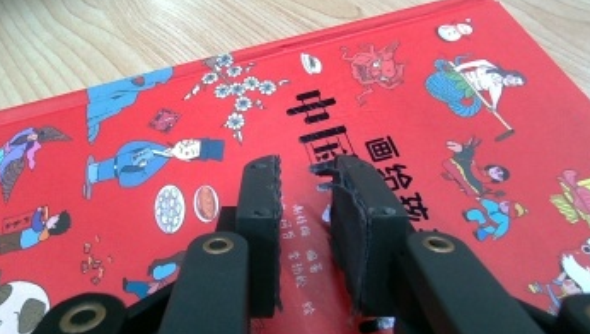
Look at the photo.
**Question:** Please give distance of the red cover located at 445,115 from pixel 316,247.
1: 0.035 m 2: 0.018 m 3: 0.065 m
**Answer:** 3

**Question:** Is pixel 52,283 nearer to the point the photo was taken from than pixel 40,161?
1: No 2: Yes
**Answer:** 2

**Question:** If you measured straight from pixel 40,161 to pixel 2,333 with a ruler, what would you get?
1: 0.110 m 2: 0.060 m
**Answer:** 2

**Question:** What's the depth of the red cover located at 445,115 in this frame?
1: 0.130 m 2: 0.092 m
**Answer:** 1

